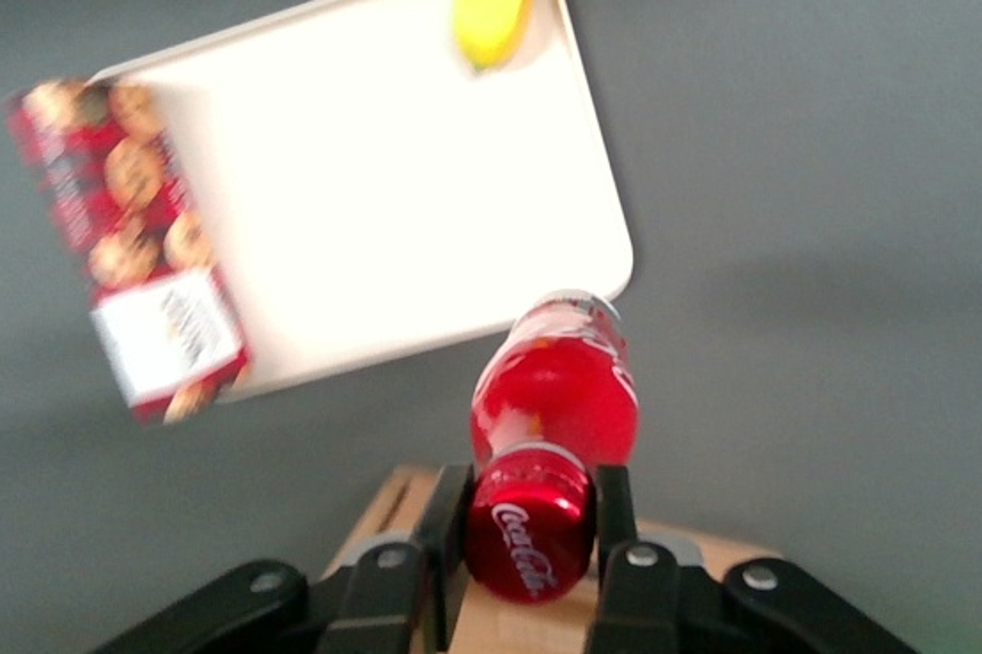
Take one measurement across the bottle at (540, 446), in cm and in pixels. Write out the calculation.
True span ≈ 4.0 cm
Edge pixels: (473, 443), (629, 451)
Apparent span = sqrt((629 - 473)^2 + (451 - 443)^2) = 156 px
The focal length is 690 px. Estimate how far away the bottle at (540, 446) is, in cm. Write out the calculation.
Depth = focal length * true span / apparent span = 690 * 4.0 / 156 = 17.7 cm
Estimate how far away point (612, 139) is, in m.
0.48
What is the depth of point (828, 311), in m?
0.51
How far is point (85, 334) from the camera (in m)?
0.54
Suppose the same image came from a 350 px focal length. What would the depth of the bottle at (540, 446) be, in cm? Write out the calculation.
Depth = focal length * true span / apparent span = 350 * 4.0 / 156 = 9.0 cm
